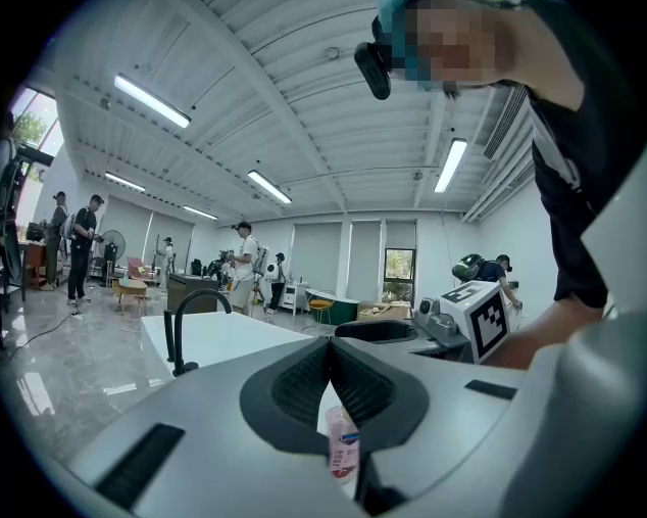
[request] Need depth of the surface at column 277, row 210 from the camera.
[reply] approx. 13.7 ft
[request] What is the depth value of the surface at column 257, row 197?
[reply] approx. 10.2 ft
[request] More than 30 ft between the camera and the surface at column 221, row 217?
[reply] no
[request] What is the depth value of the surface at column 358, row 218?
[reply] approx. 12.6 ft
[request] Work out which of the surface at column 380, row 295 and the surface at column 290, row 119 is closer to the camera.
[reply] the surface at column 290, row 119
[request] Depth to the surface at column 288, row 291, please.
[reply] approx. 12.1 ft
